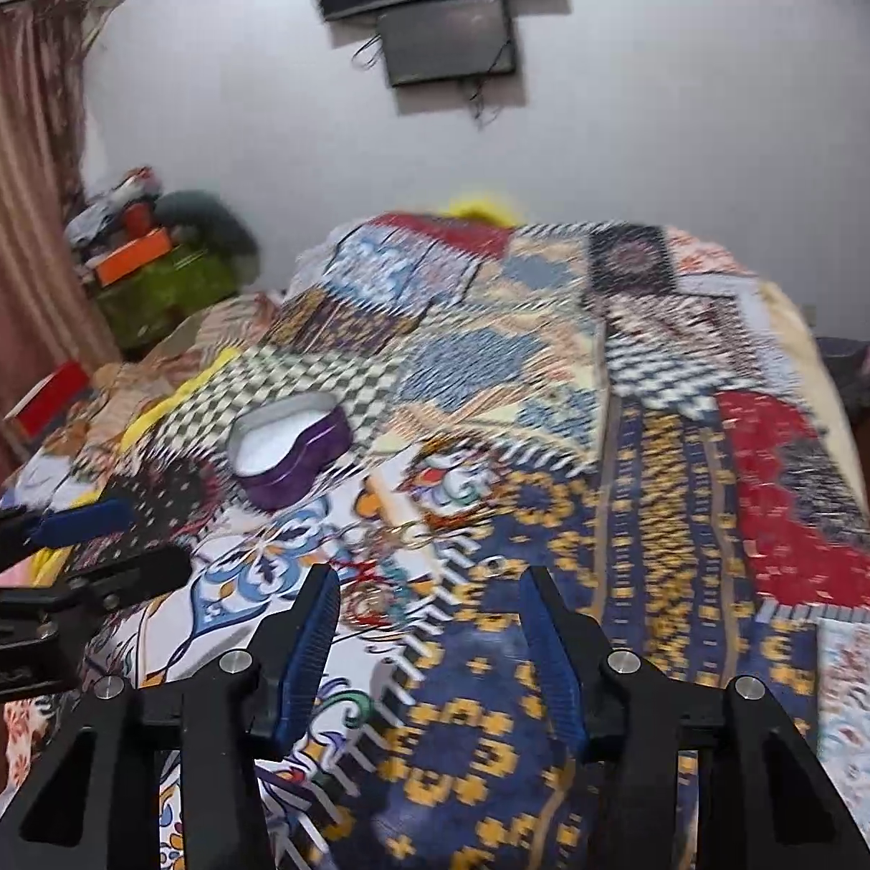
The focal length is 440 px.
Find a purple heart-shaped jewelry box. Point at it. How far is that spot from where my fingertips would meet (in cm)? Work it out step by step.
Where the fingertips would meet: pixel (426, 590), depth ≈ 12.9 cm
Purple heart-shaped jewelry box: pixel (272, 487), depth ≈ 28.7 cm
Ahead = object depth − fingertip depth = 28.7 − 12.9 = 15.8 cm
Right of the fingertips ≈ -10.2 cm
Down from the fingertips ≈ -2.4 cm
Distance = √(ahead² + right² + down²) = √(15.8² + (-10.2)² + (-2.4)²) = 19.0 cm
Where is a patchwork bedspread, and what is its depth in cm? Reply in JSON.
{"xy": [582, 400], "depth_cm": 27.8}
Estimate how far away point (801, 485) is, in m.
0.205
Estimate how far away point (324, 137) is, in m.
1.175
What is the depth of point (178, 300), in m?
1.373
